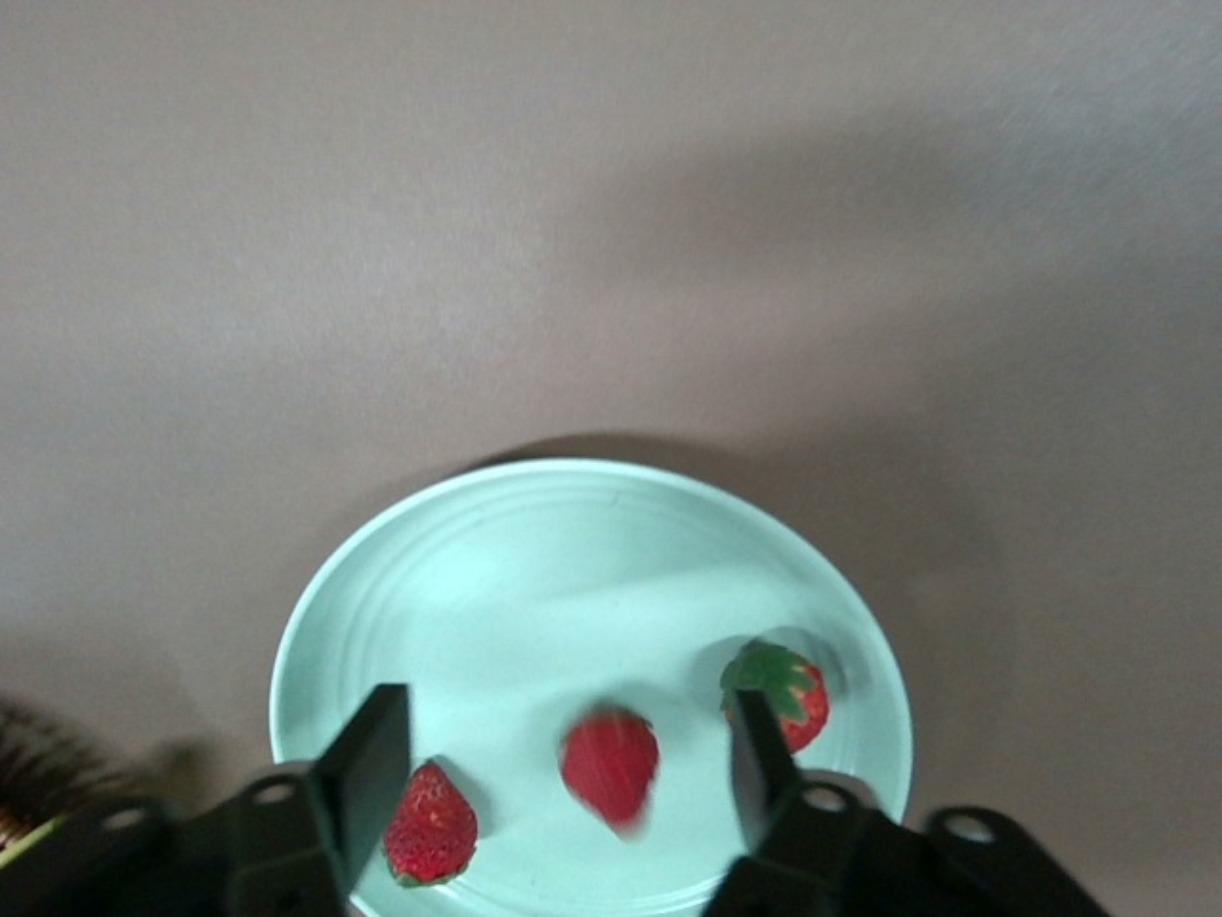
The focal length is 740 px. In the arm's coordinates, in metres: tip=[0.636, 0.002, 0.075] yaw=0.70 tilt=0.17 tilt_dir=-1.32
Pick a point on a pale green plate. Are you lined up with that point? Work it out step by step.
Pale green plate: pixel (573, 554)
Going straight down, the gripper lands at: (601, 609)
Error right in the image ~ -0.008 m
Error up in the image ~ 0.018 m
Image right, in the arm's axes = (cos(yaw), sin(yaw)) = (cos(0.70), sin(0.70)) = (0.765, 0.644)
Image up, in the arm's axes = (-sin(yaw), cos(yaw)) = (-0.644, 0.765)
Move = error right * image right + error up * image up = -0.008 * (0.765, 0.644) + 0.018 * (-0.644, 0.765) = (-0.018, 0.009) m
Goal = tip + move = (0.636, 0.002) + (-0.018, 0.009) = (0.618, 0.011) m
Distance to move = sqrt((-0.018)**2 + 0.009**2) = 0.02012 m
Lined up (within 0.02 m)? 0.02012 >= 0.02, so no
